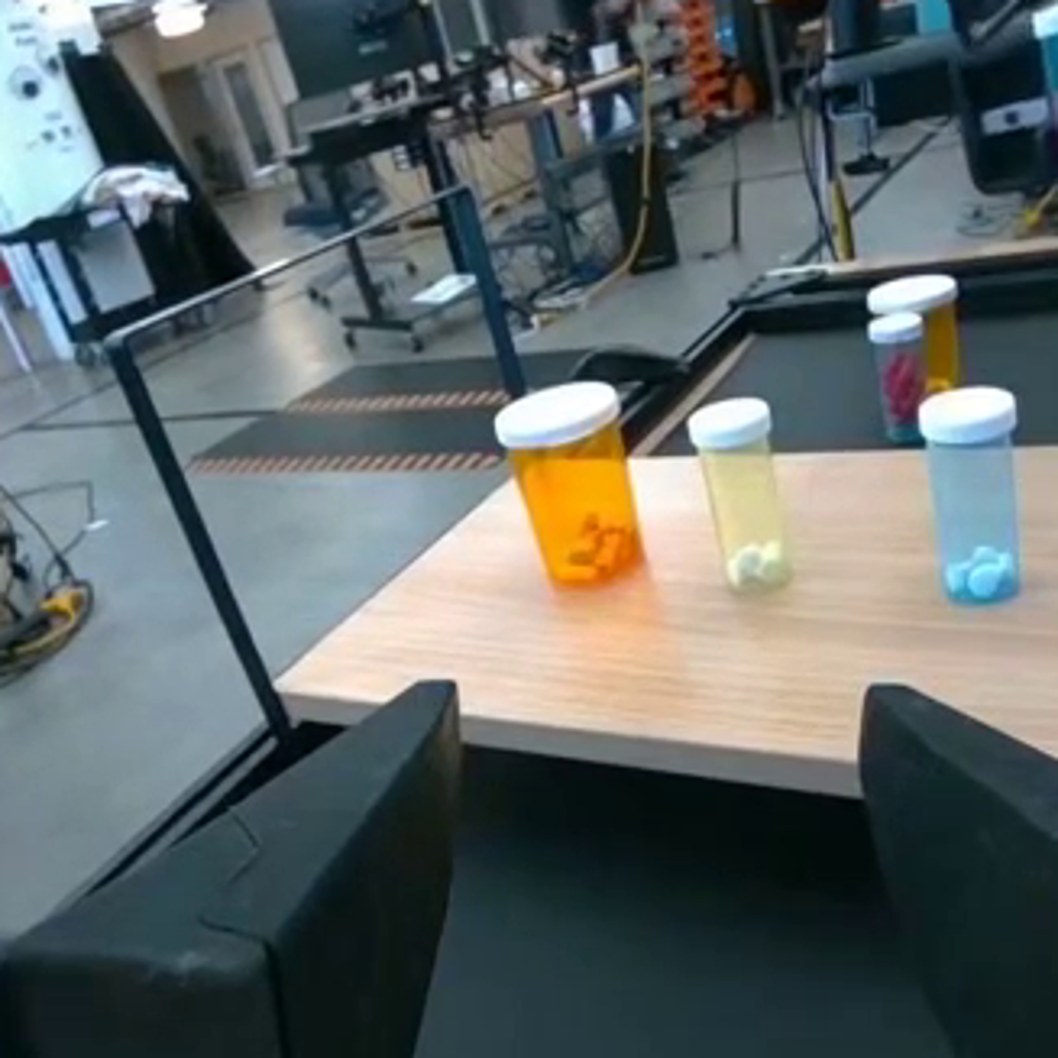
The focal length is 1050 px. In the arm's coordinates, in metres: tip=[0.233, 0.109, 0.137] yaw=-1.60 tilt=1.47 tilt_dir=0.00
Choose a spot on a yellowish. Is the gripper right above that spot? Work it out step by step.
Yellowish: pixel (739, 493)
Going straight down, the gripper lands: below the picture
Gap right in the picture ≈ 0.026 m
Gap up in the picture ≈ 0.234 m
Picture right, in the arm's axes = (cos(yaw), sin(yaw)) = (cos(-1.60), sin(-1.60)) = (-0.029, -1.000)
Picture up, in the arm's axes = (-sin(yaw), cos(yaw)) = (1.000, -0.029)
Move = gap right × picture right + gap up × picture up = 0.026 × (-0.029, -1.000) + 0.234 × (1.000, -0.029) = (0.233, -0.033) m
Target = tip + move = (0.233, 0.109) + (0.233, -0.033) = (0.466, 0.076) m
Length of the move = √(0.233² + (-0.033)²) = 0.235 m
Lined up (within 0.02 m)? 0.235 ≥ 0.02, so no
